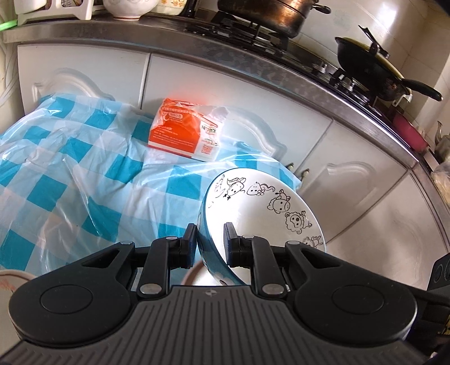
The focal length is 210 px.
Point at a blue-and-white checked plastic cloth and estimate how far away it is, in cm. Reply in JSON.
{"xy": [83, 184], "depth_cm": 25.6}
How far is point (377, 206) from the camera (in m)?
0.547
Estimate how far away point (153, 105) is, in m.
0.385
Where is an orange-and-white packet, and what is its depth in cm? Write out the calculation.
Location: (185, 128)
Endpoints: (154, 120), (219, 135)
Apparent size = √((219 - 154)² + (135 - 120)²) = 67 px
True size ≈ 11.3 cm
Depth = focal length × true size / apparent size = 210 × 11.3 / 67 = 35.4 cm
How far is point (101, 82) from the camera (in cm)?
34.4
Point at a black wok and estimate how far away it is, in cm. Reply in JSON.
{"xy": [361, 61], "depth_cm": 40.3}
